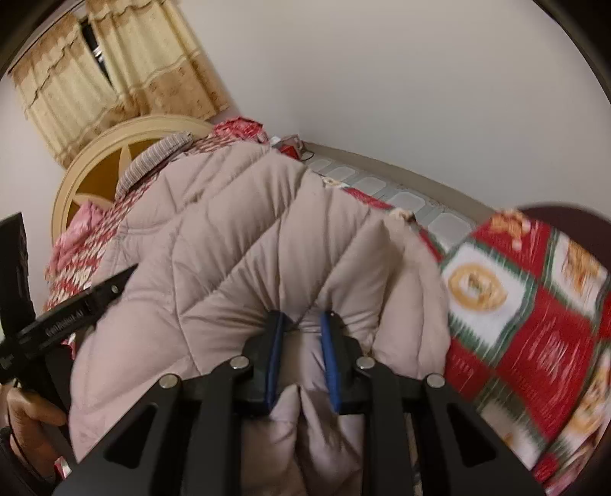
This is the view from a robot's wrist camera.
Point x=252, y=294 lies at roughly 11 cm from the camera.
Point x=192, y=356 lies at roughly 9 cm from the camera.
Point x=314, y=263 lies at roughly 11 cm from the camera.
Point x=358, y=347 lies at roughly 9 cm from the camera.
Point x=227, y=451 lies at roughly 4 cm from the camera.
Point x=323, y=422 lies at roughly 7 cm from the camera.
